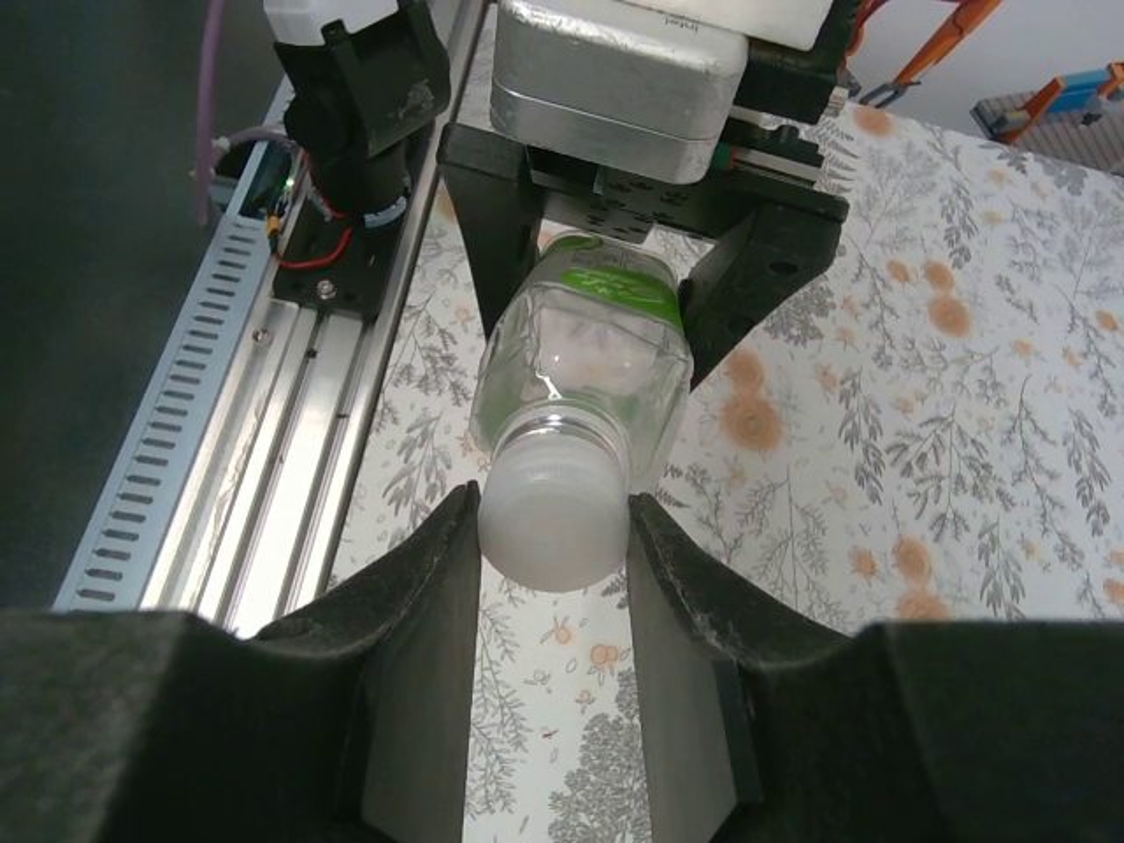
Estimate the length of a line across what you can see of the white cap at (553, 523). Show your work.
True span ≈ 3.3 cm
Edges: (553, 434), (553, 590)
Apparent span = 590 - 434 = 156 px
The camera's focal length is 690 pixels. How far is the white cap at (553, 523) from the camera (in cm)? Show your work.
Distance = focal length × true span / apparent span = 690 × 3.3 / 156 = 14.6 cm
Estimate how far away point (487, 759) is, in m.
0.371
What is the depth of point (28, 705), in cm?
3.1
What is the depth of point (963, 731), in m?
0.031
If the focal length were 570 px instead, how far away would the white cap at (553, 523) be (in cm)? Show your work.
Distance = focal length × true span / apparent span = 570 × 3.3 / 156 = 12.1 cm
